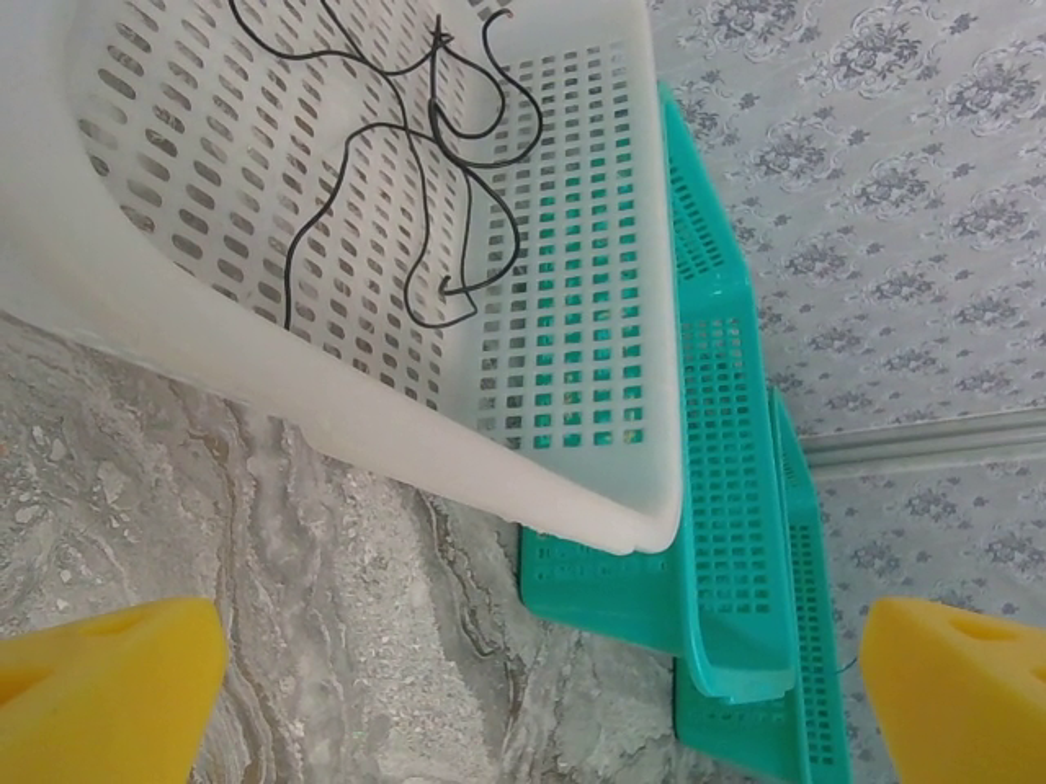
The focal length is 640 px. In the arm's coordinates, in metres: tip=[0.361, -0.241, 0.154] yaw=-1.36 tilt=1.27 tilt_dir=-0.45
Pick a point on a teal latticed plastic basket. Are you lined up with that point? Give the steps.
Teal latticed plastic basket: at (710, 603)
Going straight down, the gripper lands at: (25, 644)
Gap right in the picture ≈ 0.426 m
Gap up in the picture ≈ 0.043 m
Picture right, in the arm's axes = (cos(yaw), sin(yaw)) = (cos(-1.36), sin(-1.36)) = (0.209, -0.978)
Picture up, in the arm's axes = (-sin(yaw), cos(yaw)) = (0.978, 0.209)
Move = gap right × picture right + gap up × picture up = 0.426 × (0.209, -0.978) + 0.043 × (0.978, 0.209) = (0.131, -0.408) m
Target = tip + move = (0.361, -0.241) + (0.131, -0.408) = (0.492, -0.649) m
Distance to move = √(0.131² + (-0.408)²) = 0.429 m
Lined up (within 0.02 m)? 0.429 ≥ 0.02, so no
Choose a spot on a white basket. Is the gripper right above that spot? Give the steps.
White basket: at (531, 412)
Going straight down, the gripper lands at: (25, 644)
Gap right in the picture ≈ 0.159 m
Gap up in the picture ≈ 0.107 m
Picture right, in the arm's axes = (cos(yaw), sin(yaw)) = (cos(-1.36), sin(-1.36)) = (0.209, -0.978)
Picture up, in the arm's axes = (-sin(yaw), cos(yaw)) = (0.978, 0.209)
Move = gap right × picture right + gap up × picture up = 0.159 × (0.209, -0.978) + 0.107 × (0.978, 0.209) = (0.138, -0.133) m
Target = tip + move = (0.361, -0.241) + (0.138, -0.133) = (0.499, -0.374) m
Distance to move = √(0.138² + (-0.133)²) = 0.192 m
Lined up (within 0.02 m)? 0.192 ≥ 0.02, so no
